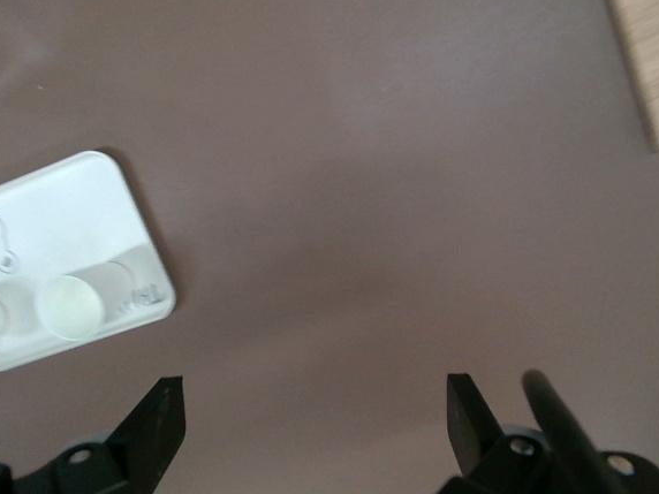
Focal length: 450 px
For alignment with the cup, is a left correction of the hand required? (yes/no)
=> yes
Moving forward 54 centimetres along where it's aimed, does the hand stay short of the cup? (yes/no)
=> no
